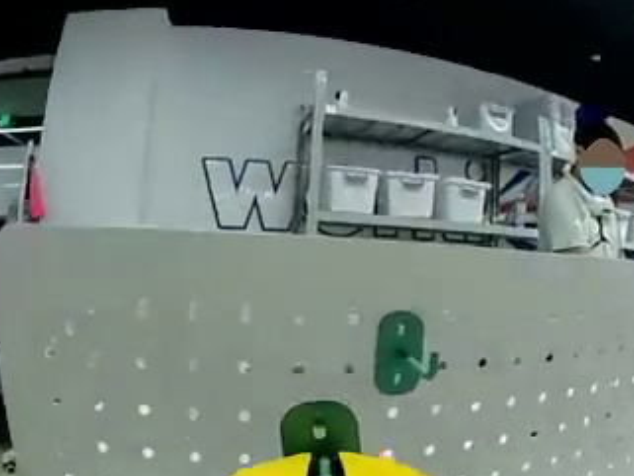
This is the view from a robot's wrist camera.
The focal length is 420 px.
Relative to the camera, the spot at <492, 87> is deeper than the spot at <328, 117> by 0.76 m.
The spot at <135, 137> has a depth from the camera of 2.45 m.
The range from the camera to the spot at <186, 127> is 2.59 m.
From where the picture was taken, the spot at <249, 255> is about 0.19 m away.
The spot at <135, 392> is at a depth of 0.19 m.
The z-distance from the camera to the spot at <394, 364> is 0.21 m.
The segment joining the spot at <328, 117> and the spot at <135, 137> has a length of 1.24 m.
